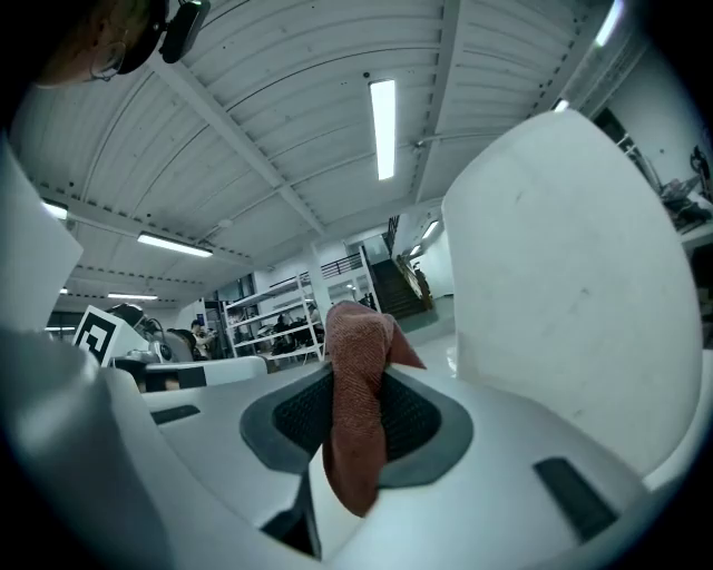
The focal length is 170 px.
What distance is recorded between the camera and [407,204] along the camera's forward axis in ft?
10.699

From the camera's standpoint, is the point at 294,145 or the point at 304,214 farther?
the point at 304,214

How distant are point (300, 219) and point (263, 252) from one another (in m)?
1.379

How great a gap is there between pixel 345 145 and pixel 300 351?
10.493 ft

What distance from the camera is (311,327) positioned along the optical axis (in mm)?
2738

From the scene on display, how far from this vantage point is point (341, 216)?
3.374 metres

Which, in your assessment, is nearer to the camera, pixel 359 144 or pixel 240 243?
pixel 359 144

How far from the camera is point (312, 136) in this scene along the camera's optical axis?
4.879 ft

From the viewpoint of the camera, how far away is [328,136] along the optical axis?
60.96 inches

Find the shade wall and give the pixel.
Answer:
[568,291]

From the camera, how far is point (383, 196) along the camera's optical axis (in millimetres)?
3072

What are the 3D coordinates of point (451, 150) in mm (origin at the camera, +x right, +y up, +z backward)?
(1512, 2110, -2117)

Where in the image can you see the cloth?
[357,369]

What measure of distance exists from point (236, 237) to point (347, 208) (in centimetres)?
221.6

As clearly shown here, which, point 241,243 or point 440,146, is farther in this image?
point 241,243

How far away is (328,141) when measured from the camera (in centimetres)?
162.0

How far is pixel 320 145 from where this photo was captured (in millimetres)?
1637

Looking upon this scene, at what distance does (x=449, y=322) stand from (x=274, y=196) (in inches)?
149.76

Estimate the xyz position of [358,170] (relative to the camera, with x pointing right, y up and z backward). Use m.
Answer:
(-0.003, 1.635, -2.241)
